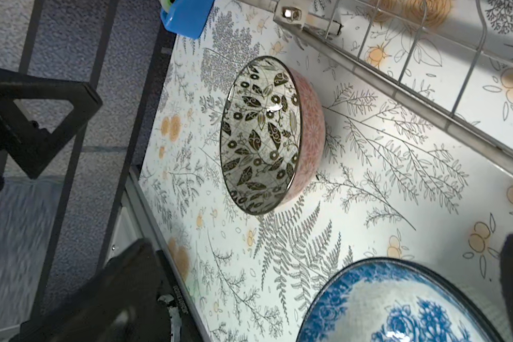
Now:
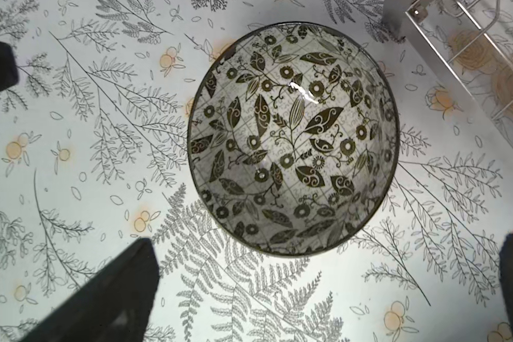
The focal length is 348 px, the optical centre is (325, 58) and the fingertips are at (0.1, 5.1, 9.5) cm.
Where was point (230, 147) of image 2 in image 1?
[257, 163]
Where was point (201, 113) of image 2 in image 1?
[226, 146]
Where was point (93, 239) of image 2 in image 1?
[234, 260]
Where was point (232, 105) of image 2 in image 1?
[251, 136]
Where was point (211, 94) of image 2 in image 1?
[229, 133]
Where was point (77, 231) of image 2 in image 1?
[228, 258]
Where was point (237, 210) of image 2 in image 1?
[256, 198]
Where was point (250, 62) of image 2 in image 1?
[246, 104]
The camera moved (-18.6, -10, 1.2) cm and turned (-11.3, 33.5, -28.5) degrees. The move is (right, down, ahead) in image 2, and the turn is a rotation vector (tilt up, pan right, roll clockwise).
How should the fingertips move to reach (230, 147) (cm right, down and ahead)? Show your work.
In image 1: (257, 163)
Lens distortion: small
Corrected for the turn = (257, 163) rotated by (11.3, -33.5, 28.5) degrees = (-48, -5)
Parallax in x = -48 - 230 = -278 px
Pixels from centre = -48 - 325 = -373 px
Depth = (focal length * move right - pixels from centre * move ahead) / parallax = (348 * (-18.6) - (-373) * 1.2) / (-278) = (-6472.8 - (-447.6)) / (-278) = -6025.2 / (-278) = 21.7 cm
Right of the camera: about -5.9 cm
Down from the camera: about 5.2 cm
Offset = (right, down, depth) - fingertips = (-5.9, 5.2, 21.7) - (0.1, 5.1, 9.5) = (-6.0, 0.1, 12.2) cm
Between the fingers? no
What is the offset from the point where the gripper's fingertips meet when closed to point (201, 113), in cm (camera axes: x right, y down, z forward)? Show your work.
In image 1: (226, 146)
Lens distortion: small
Corrected for the turn = (226, 146) rotated by (11.3, -33.5, 28.5) degrees = (-98, -51)
Parallax in x = -98 - 201 = -299 px
Pixels from centre = -98 - 325 = -423 px
Depth = (focal length * move right - pixels from centre * move ahead) / parallax = (348 * (-18.6) - (-423) * 1.2) / (-299) = (-6472.8 - (-507.6)) / (-299) = -5965.2 / (-299) = 20.0 cm
Right of the camera: about -7.1 cm
Down from the camera: about 2.9 cm
Offset = (right, down, depth) - fingertips = (-7.1, 2.9, 20.0) - (0.1, 5.1, 9.5) = (-7.2, -2.2, 10.5) cm
Between the fingers? no
